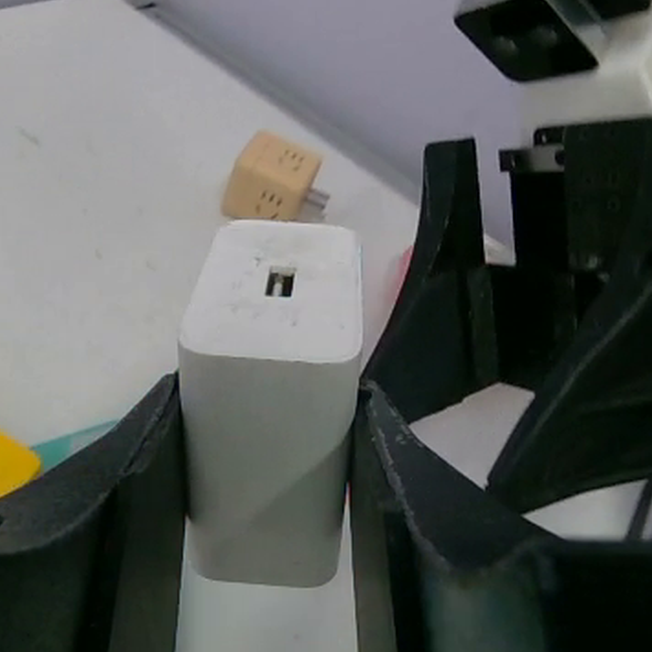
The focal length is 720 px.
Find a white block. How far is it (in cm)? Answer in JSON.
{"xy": [271, 323], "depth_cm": 12.2}
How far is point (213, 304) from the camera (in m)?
0.12
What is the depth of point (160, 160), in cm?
59.8
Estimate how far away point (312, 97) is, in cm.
78.3
